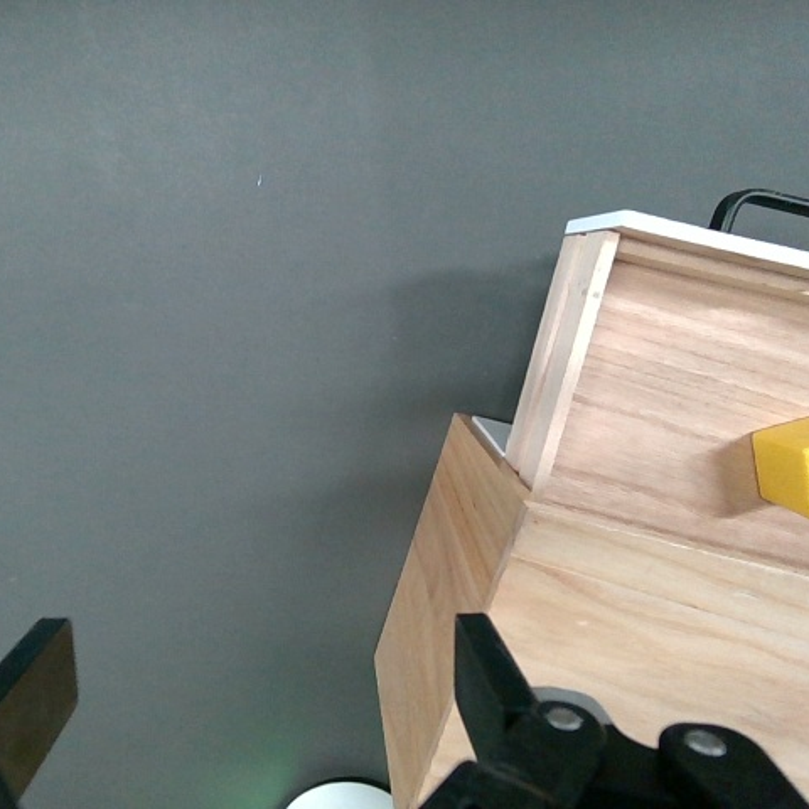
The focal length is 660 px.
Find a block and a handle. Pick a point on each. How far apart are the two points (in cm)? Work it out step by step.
Block: pixel (799, 454), depth ≈ 39.9 cm
Handle: pixel (787, 203), depth ≈ 38.0 cm
Gap across the image ≈ 15.0 cm
Depth gap = 39.9 − 38.0 = 1.9 cm
Distance = √(gap across the image² + depth gap²) = √(15.0² + 1.9²) = 15.1 cm
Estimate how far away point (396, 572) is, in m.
0.612
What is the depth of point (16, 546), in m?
0.612
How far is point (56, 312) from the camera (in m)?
0.552
